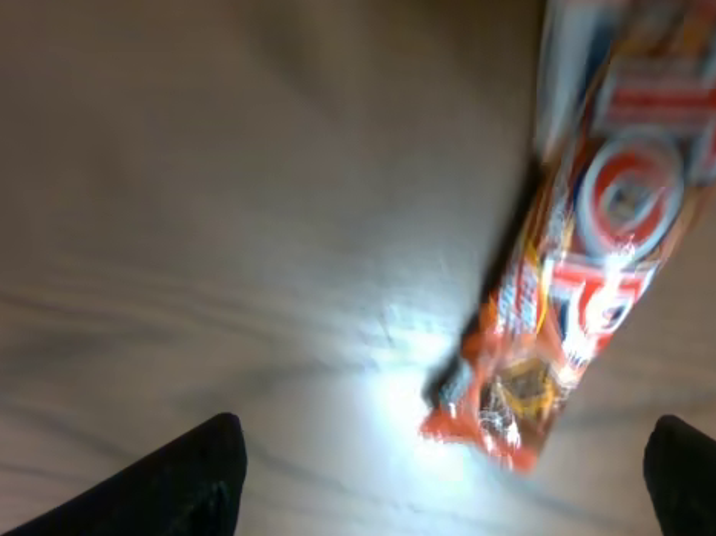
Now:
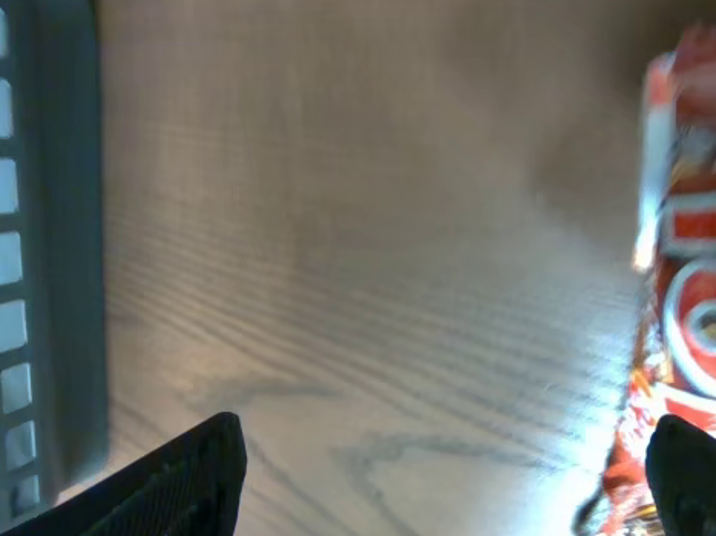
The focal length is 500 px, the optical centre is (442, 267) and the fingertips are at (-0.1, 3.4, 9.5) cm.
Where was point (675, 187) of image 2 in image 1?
[618, 64]
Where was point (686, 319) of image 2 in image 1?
[601, 189]
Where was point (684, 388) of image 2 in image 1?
[581, 253]
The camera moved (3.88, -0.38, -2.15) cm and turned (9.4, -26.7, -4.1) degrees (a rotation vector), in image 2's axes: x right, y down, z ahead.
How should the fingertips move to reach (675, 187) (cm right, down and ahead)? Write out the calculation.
Same point in image 1: (618, 64)
Lens distortion: small
Corrected for the turn = (618, 64) rotated by (-9.4, 26.7, 4.1) degrees = (955, 129)
Disparity in x = 955 - 675 = 280 px
Pixels from centre = 955 - 442 = 513 px
Depth = (focal length * move right - pixels from centre * move ahead) / disparity = (500 * 3.88 - 513 * (-2.15)) / 280 = (1940 - (-1102.95)) / 280 = 3042.95 / 280 = 10.9 cm
Right of the camera = (x - centre x) * depth / focal length = (675 - 442) * 10.9 / 500 = 5.1 cm
Down from the camera = (y - centre y) * depth / focal length = (187 - 267) * 10.9 / 500 = -1.7 cm
Offset = (right, down, depth) - fingertips = (5.1, -1.7, 10.9) - (-0.1, 3.4, 9.5) = (5.2, -5.1, 1.4) cm
Between the fingers? no
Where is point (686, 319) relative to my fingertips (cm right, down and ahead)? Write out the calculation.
Same point in image 1: (601, 189)
Lens distortion: small
Corrected for the turn = (601, 189) rotated by (-9.4, 26.7, 4.1) degrees = (930, 287)
Disparity in x = 930 - 686 = 244 px
Pixels from centre = 930 - 442 = 488 px
Depth = (focal length * move right - pixels from centre * move ahead) / disparity = (500 * 3.88 - 488 * (-2.15)) / 244 = (1940 - (-1049.2)) / 244 = 2989.2 / 244 = 12.3 cm
Right of the camera = (x - centre x) * depth / focal length = (686 - 442) * 12.3 / 500 = 6.0 cm
Down from the camera = (y - centre y) * depth / focal length = (319 - 267) * 12.3 / 500 = 1.3 cm
Offset = (right, down, depth) - fingertips = (6.0, 1.3, 12.3) - (-0.1, 3.4, 9.5) = (6.1, -2.1, 2.8) cm
Between the fingers? no
